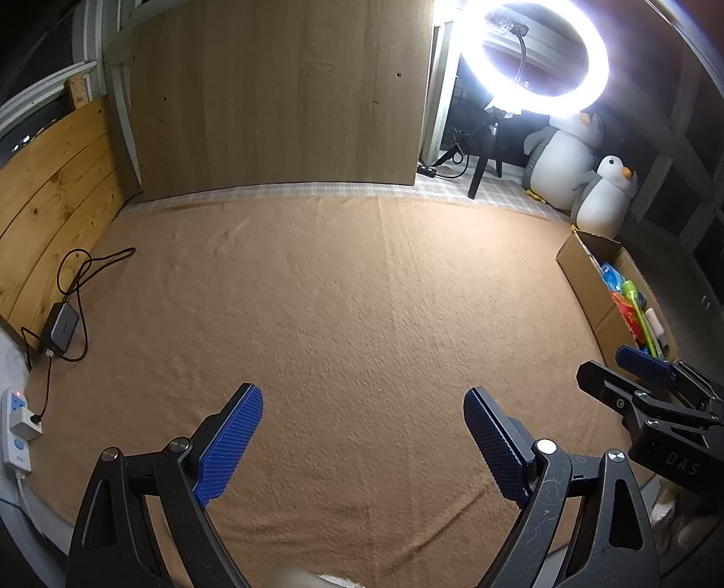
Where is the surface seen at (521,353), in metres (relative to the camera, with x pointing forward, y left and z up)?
(0.283, -0.182, -0.052)

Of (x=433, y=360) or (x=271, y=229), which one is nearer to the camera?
(x=433, y=360)

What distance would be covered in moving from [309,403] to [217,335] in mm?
126

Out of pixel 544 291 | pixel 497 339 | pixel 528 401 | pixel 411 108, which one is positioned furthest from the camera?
pixel 411 108

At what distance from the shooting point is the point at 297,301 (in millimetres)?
303

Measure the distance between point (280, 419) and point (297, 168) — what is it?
0.412 meters

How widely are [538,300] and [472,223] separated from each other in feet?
0.553

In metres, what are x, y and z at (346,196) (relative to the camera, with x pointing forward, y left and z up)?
(0.438, 0.028, 0.187)

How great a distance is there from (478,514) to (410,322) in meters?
0.210

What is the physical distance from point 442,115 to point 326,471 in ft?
2.023

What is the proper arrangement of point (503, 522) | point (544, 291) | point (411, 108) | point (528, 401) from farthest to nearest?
point (411, 108)
point (544, 291)
point (528, 401)
point (503, 522)

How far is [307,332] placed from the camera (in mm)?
281

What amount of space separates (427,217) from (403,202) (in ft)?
0.164

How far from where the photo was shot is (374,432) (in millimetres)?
226

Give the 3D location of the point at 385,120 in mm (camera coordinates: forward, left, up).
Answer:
(394, -37, 320)

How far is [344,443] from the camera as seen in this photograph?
0.717 feet

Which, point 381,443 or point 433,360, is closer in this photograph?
point 381,443

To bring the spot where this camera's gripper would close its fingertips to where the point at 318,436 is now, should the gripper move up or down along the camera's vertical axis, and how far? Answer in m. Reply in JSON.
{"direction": "down", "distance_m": 0.075}

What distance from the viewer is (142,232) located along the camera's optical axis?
1.201ft

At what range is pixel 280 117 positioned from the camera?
1.227 feet

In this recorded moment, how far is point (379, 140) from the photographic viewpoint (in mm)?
419

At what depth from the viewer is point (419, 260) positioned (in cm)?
35.7

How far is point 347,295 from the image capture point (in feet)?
1.029

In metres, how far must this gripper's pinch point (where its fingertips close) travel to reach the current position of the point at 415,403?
0.134

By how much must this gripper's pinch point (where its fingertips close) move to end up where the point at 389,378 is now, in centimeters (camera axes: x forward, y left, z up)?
(12.7, -2.5, -3.1)

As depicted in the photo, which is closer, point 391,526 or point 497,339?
point 391,526

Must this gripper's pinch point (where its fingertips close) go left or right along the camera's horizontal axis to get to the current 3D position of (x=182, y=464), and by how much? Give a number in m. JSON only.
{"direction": "left", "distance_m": 0.052}
